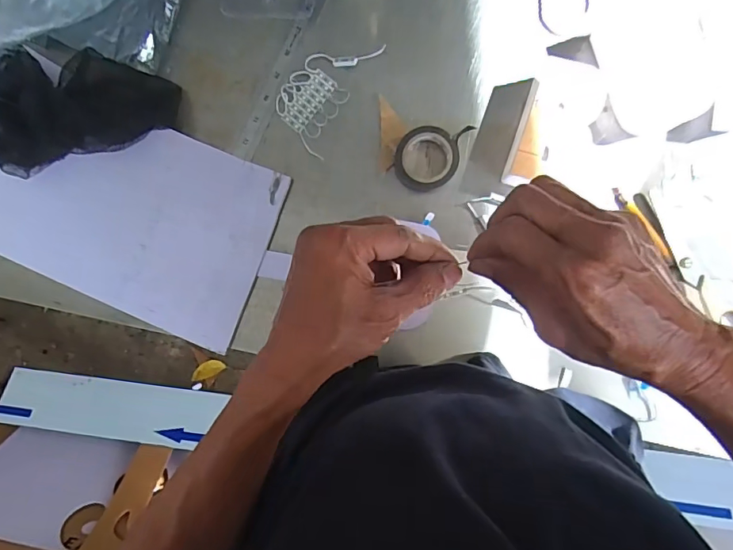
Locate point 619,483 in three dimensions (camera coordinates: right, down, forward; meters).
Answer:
(0.148, 0.123, 0.294)

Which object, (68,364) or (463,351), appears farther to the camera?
(68,364)

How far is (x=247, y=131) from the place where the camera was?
49.6 cm

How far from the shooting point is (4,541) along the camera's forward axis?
103.5 centimetres

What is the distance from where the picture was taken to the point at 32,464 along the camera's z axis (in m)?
1.167

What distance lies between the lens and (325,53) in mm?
491

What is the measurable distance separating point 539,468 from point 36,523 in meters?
1.296

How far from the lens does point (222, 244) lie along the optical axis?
0.498 meters

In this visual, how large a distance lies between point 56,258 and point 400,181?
15.22 inches

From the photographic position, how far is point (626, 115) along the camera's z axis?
486mm

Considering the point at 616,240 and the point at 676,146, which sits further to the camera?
the point at 676,146

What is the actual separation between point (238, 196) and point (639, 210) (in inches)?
15.39

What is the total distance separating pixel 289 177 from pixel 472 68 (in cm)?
21.3

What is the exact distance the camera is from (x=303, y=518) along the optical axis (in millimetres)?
273

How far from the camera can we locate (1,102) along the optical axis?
48.4cm

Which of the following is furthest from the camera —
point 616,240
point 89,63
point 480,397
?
point 89,63

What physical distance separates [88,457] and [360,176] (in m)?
1.190

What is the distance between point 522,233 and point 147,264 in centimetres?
39.5

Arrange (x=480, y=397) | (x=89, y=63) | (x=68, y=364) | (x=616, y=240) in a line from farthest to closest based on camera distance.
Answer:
(x=68, y=364) > (x=89, y=63) > (x=480, y=397) > (x=616, y=240)

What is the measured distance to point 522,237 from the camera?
274mm

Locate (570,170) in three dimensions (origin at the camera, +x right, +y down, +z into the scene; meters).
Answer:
(0.196, -0.101, 0.480)

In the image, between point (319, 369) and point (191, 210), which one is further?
point (191, 210)

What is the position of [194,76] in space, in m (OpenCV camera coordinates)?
(-0.185, -0.213, 0.499)
